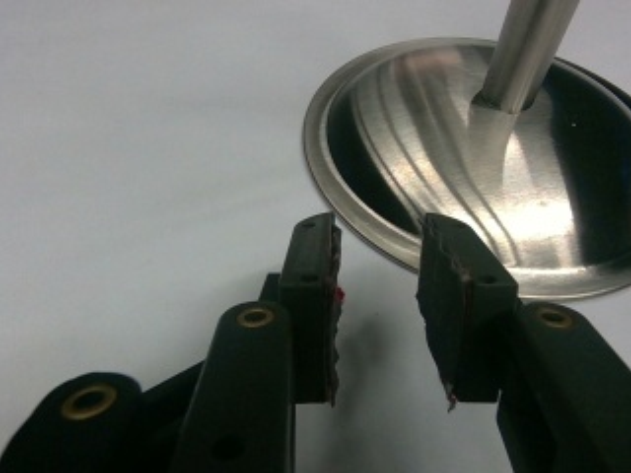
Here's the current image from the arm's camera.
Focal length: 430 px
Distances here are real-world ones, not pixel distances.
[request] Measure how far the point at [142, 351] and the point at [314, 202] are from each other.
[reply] approx 6.8 centimetres
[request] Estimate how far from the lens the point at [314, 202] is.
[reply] The camera is 14.4 centimetres from the point at [314, 202].
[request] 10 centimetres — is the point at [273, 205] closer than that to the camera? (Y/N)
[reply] N
